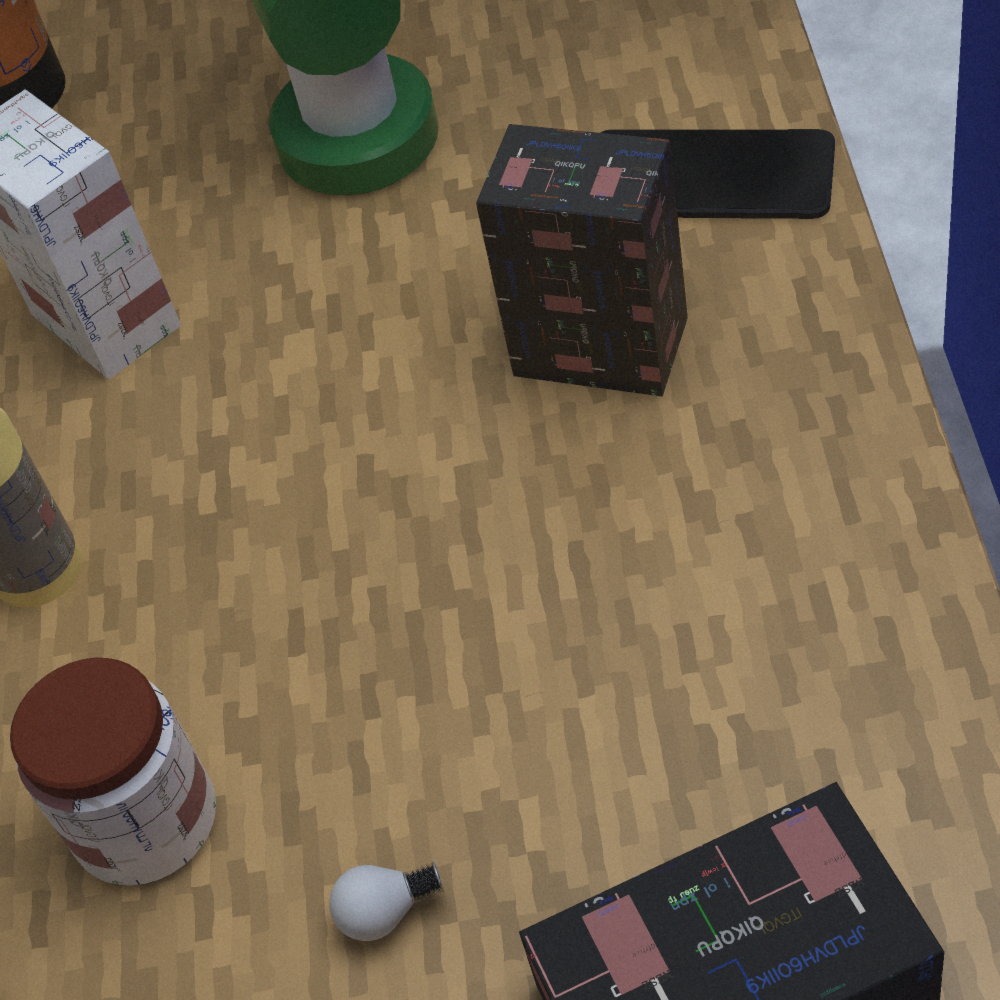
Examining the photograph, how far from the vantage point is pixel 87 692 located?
96.0cm

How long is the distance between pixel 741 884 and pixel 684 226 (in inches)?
19.73

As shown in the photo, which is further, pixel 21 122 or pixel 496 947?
pixel 21 122

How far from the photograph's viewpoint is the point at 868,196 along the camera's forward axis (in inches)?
91.99

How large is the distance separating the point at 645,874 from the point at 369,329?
46.1 cm

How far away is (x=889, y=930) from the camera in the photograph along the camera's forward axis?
869 mm

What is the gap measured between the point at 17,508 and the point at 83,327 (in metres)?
0.168

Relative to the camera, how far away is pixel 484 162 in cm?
130.8

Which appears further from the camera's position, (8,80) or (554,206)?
(8,80)

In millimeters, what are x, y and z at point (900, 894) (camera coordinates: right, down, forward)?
(184, 181, 879)

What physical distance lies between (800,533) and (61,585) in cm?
43.4

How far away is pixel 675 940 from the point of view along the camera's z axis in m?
0.881

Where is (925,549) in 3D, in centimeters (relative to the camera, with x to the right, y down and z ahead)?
(23.7, 2.8, 106.8)

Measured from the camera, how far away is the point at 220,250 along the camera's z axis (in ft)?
4.246

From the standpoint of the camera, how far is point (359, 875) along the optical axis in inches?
37.67

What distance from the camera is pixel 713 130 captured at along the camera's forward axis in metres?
1.282

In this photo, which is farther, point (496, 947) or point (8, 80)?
point (8, 80)
